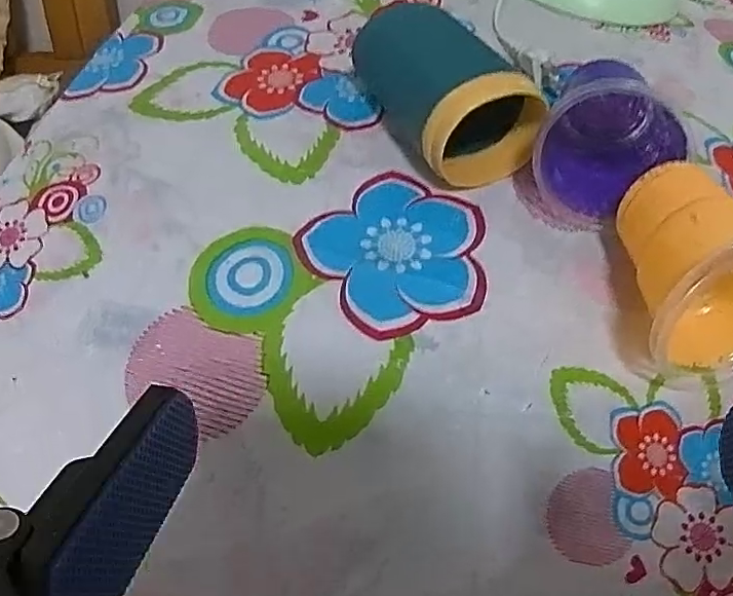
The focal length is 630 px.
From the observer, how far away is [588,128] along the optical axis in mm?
338

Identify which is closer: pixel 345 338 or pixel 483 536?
pixel 483 536

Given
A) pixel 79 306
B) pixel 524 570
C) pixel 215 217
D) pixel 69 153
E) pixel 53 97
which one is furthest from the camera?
pixel 53 97

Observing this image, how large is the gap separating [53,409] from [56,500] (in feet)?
0.535

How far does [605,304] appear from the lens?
0.269m

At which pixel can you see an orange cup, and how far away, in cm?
(715, 270), 20.3 cm

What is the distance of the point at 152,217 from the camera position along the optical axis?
0.291 m

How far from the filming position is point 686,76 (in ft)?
1.314

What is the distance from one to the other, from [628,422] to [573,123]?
184 millimetres

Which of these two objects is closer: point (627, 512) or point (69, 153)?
point (627, 512)

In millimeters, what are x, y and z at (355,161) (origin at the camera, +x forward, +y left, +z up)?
(322, 6, 70)

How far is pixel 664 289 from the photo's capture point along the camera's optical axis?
222 millimetres

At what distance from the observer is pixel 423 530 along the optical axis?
20.7cm

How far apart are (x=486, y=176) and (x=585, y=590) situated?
20.8cm

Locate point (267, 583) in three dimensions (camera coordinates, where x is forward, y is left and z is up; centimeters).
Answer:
(19.4, 3.5, -9.5)

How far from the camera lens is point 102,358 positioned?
0.796 ft

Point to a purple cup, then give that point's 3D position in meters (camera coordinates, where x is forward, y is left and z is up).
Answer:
(612, 132), at (0.337, -0.142, 0.095)

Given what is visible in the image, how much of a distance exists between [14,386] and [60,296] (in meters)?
0.048

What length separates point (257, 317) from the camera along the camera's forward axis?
261 millimetres
